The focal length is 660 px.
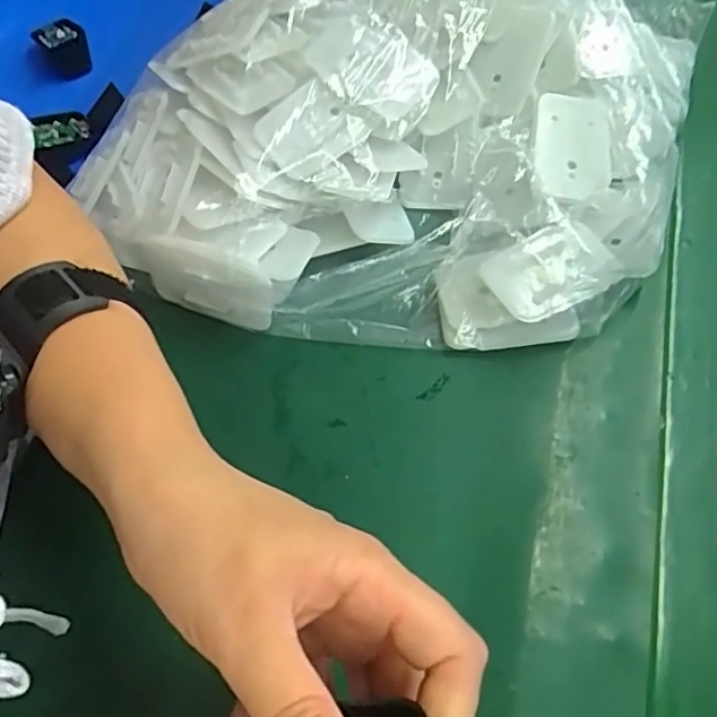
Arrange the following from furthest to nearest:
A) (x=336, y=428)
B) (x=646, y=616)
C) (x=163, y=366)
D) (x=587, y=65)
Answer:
(x=587, y=65), (x=336, y=428), (x=646, y=616), (x=163, y=366)

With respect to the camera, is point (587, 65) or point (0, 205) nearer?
point (0, 205)

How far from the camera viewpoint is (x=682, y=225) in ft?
1.254

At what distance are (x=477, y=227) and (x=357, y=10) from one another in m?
0.148

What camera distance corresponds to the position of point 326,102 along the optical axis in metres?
0.353

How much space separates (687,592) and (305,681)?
0.642ft

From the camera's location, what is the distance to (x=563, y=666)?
0.276m

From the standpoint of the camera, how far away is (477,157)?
1.129 feet

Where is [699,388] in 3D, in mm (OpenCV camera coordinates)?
(168, 14, 336)

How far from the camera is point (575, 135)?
355mm

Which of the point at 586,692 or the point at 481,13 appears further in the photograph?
the point at 481,13

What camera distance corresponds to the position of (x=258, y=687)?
0.173 meters

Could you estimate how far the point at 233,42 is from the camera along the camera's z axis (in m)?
0.364

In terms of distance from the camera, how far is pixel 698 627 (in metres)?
0.290

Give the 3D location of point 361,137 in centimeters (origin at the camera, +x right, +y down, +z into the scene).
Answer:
(0.1, -12.1, 35.4)

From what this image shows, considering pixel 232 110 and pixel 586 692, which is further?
pixel 232 110

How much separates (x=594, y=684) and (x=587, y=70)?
0.309m

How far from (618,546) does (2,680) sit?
24.0 cm

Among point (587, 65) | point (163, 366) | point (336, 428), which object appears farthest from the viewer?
point (587, 65)

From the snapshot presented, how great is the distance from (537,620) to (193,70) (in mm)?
341

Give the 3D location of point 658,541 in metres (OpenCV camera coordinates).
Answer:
(0.130, 0.079, 0.298)

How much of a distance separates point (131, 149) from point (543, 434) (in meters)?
0.278

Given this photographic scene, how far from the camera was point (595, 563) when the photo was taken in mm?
292
